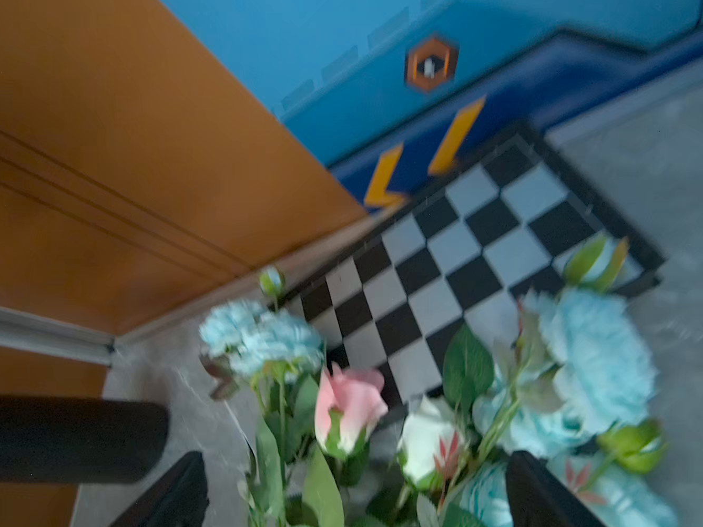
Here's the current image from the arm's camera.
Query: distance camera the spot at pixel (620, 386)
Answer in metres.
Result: 0.165
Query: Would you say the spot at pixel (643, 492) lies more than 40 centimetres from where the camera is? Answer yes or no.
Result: no
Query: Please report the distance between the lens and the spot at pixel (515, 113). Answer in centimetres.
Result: 33.4
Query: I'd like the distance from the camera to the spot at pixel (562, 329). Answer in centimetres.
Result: 18.1
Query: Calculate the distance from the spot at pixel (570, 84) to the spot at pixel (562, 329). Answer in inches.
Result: 9.3
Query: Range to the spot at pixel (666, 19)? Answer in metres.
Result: 0.274
